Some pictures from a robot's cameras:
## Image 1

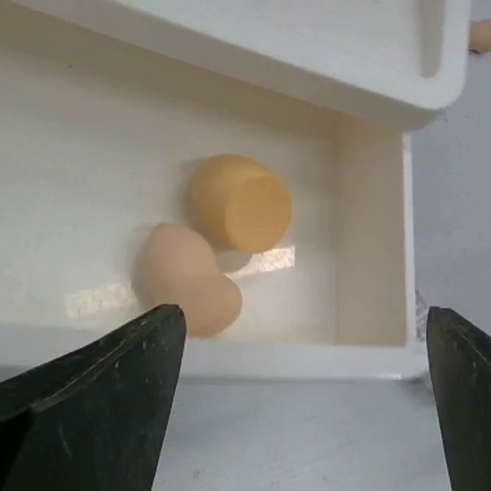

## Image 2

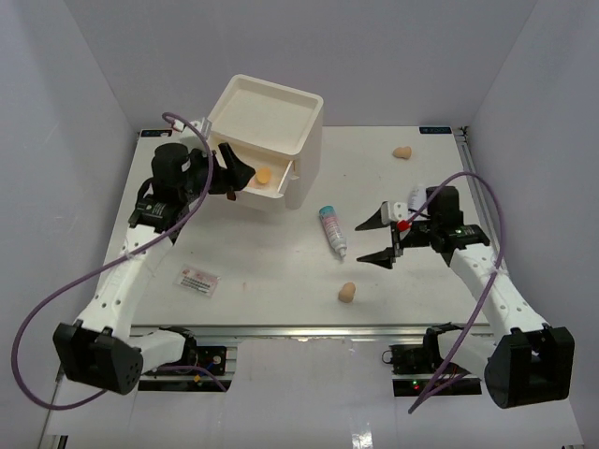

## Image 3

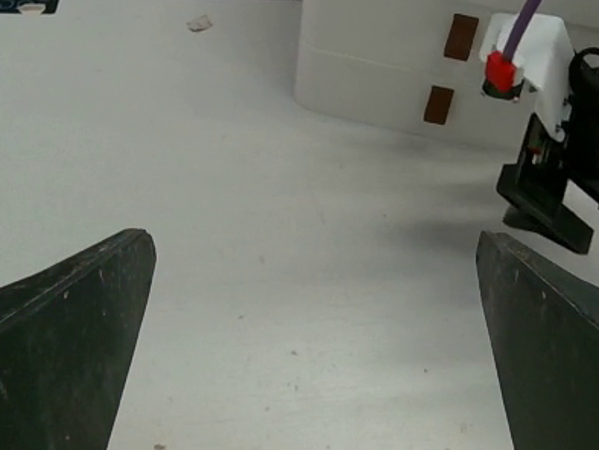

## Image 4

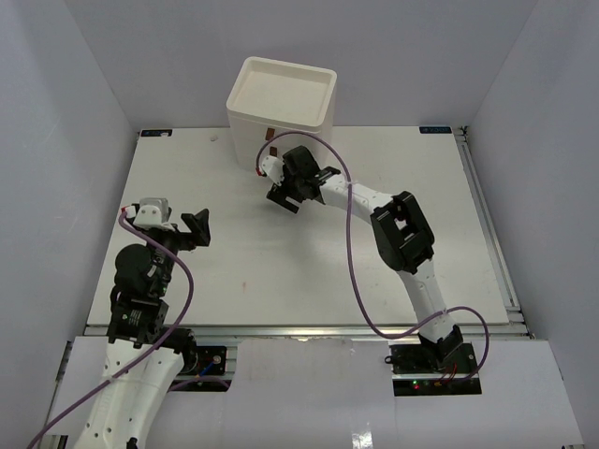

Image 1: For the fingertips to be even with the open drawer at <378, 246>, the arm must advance 9.1 centimetres.
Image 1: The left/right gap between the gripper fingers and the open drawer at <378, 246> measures 3.2 centimetres to the right.
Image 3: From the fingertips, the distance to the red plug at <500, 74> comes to 23.8 centimetres.
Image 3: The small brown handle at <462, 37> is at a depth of 48.1 centimetres.
